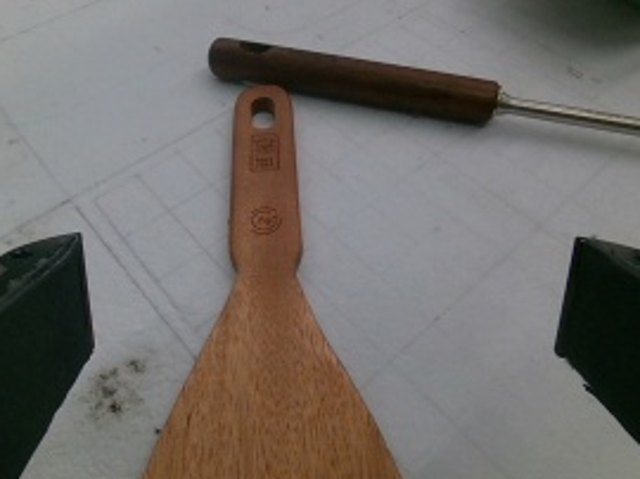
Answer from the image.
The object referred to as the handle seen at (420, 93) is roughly 0.126 m long.
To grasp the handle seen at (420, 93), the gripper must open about 0.018 m.
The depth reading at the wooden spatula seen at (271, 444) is 0.135 m.
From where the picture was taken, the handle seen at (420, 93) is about 0.215 m away.
